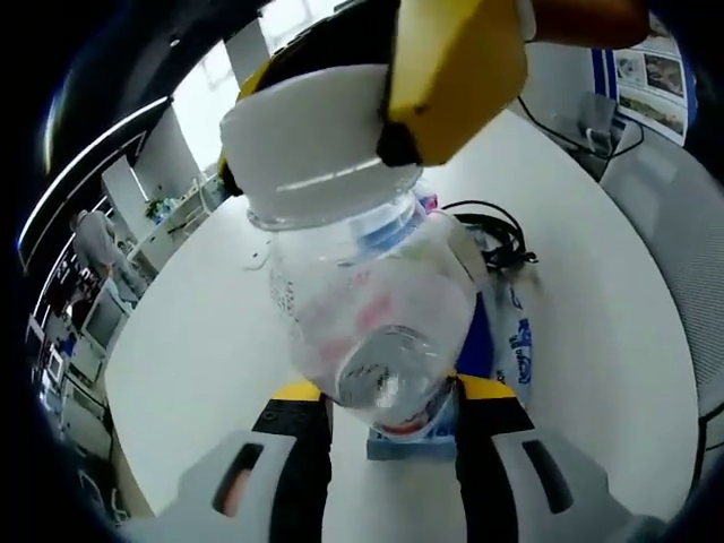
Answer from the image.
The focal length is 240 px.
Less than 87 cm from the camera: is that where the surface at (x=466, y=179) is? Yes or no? yes
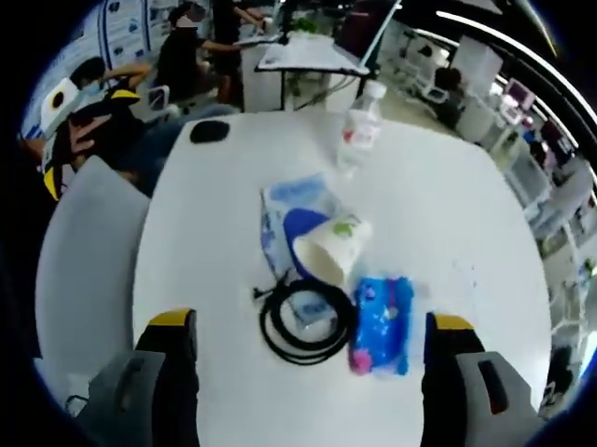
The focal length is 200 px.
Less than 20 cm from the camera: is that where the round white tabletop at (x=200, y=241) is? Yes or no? no
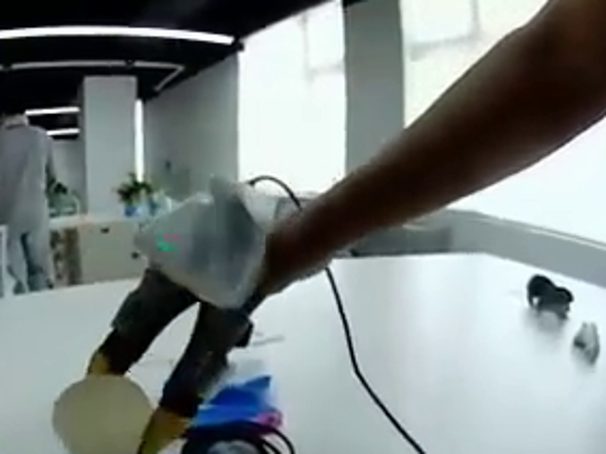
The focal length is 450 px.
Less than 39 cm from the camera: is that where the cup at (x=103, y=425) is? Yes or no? yes
